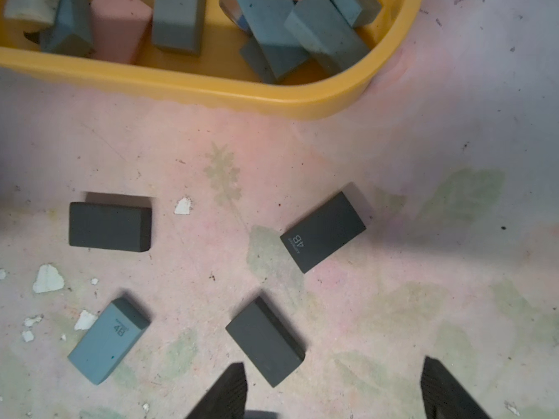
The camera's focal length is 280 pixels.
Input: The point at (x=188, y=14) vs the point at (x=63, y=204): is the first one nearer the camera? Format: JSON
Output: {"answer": true}
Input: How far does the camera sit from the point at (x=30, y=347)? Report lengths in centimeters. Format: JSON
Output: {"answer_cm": 21.3}
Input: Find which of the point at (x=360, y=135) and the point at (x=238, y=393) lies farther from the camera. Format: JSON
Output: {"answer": "point at (x=360, y=135)"}
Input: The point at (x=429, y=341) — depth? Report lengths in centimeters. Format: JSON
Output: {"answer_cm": 15.6}
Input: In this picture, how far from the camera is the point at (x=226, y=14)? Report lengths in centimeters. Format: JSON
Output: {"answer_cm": 16.1}
